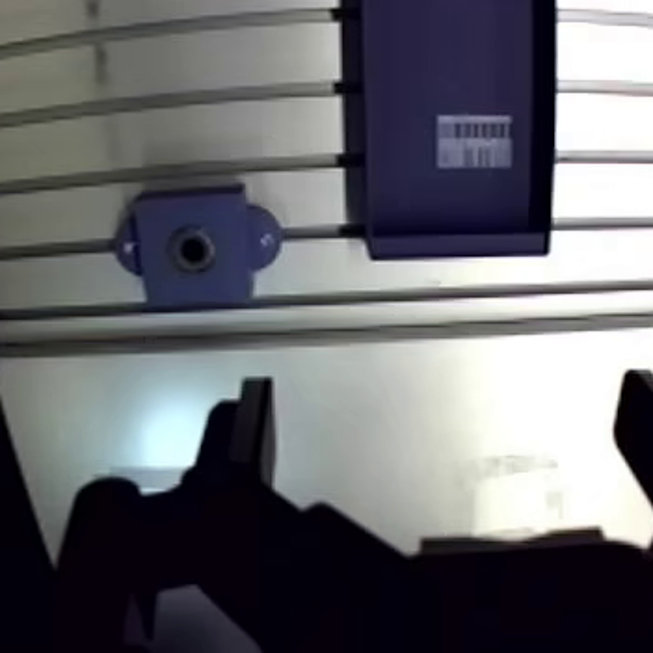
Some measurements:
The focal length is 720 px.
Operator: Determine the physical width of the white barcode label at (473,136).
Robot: About 3.6 cm
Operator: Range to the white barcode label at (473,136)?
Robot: About 46.4 cm
